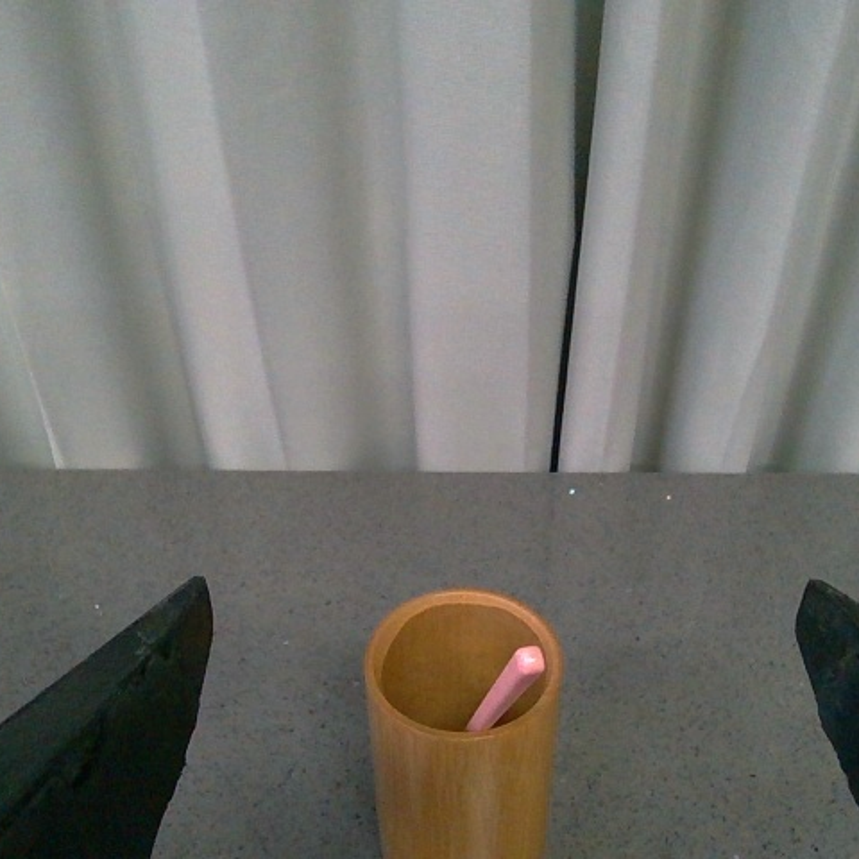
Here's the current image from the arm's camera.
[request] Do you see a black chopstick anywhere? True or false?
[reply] False
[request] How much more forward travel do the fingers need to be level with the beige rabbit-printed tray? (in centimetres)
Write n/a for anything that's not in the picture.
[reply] n/a
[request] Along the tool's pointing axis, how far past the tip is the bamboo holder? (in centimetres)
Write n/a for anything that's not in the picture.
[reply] 8.9
